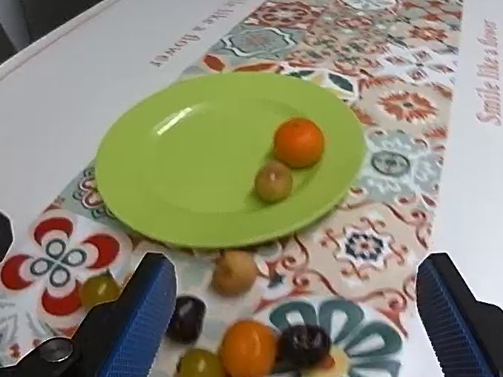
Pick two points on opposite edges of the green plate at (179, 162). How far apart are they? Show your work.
Physical size ≈ 21.2 cm
Edges: (96, 178), (363, 142)
Apparent size = √((363 − 96)² + (178 − 142)²) = 269 px
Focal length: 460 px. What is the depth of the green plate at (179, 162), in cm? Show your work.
Depth = focal length × physical size ÷ apparent size = 460 × 21.2 ÷ 269 = 36.3 cm
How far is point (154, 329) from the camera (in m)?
0.101
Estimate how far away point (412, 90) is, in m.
0.458
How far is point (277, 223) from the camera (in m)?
0.296
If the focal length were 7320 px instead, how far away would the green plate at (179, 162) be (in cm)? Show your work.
Depth = focal length × physical size ÷ apparent size = 7320 × 21.2 ÷ 269 = 576.9 cm
